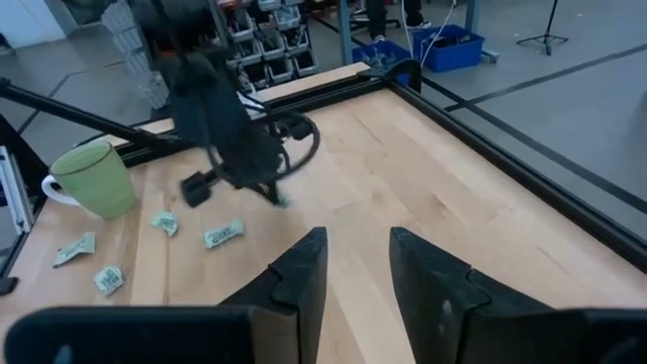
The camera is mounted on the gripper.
[request] I need the width of the green cup. Report lengths in cm.
[reply] 11.9
[request] Along the viewing direction, how far away is the green cup, in cm?
[reply] 46.1
